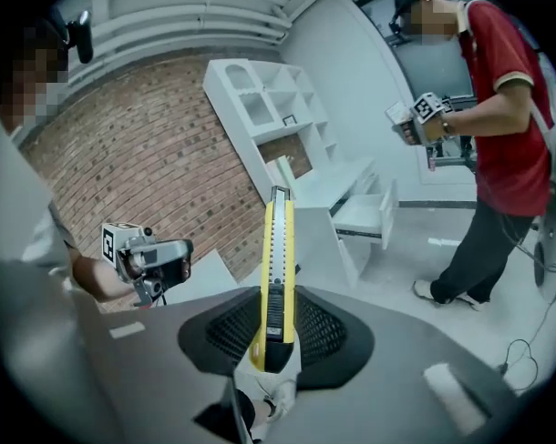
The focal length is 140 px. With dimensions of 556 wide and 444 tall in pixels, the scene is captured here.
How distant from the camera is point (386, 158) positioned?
3.953ft

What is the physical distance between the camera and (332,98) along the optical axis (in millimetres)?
1171

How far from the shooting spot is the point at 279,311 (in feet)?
0.322

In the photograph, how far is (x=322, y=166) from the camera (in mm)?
1290

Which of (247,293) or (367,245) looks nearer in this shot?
(247,293)

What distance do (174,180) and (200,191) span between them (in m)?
0.198

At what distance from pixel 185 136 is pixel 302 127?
0.975 meters

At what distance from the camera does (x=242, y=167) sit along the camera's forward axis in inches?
41.82

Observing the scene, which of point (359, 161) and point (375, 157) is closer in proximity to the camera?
point (359, 161)

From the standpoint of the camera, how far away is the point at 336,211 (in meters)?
0.795

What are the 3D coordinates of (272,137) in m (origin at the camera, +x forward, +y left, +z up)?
(1.047, 0.045, 0.706)

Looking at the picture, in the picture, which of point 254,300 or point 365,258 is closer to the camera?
point 254,300

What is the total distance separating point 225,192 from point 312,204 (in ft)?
2.131

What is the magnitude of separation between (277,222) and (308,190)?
0.944m

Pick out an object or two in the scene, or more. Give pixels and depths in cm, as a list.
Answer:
- utility knife (278,262): 11.1 cm

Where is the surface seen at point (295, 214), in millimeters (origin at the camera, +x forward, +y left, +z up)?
(896, -117, 51)

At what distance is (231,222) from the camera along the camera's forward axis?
1044mm

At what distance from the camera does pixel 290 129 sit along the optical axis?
1.011 m
